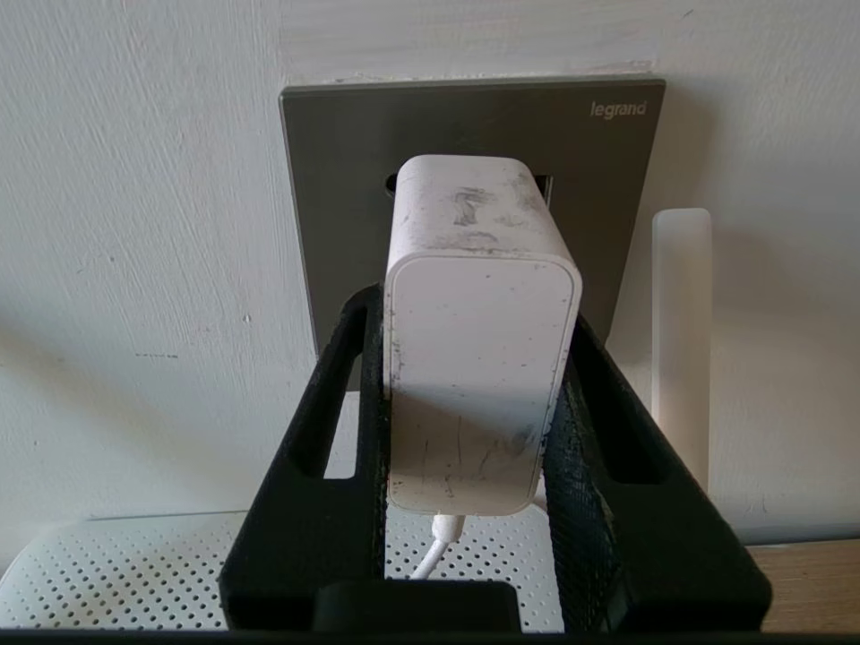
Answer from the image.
<question>How wide must the gripper open to fit around the adapter located at (480,358)? In m, please. Tell me briefly.</question>
<answer>The physical width of the adapter located at (480,358) comes out to 0.03m.</answer>
<question>Estimate the physical length of the adapter located at (480,358) from the picture. In m, please. Tell me briefly.</question>
<answer>The estimate for the length of the adapter located at (480,358) is 0.07m.</answer>
<question>If I'm looking through this camera, how far away is the socket located at (334,180)? In m, please. Tell me briefly.</question>
<answer>The camera sees the socket located at (334,180) at a depth of 0.14m.</answer>
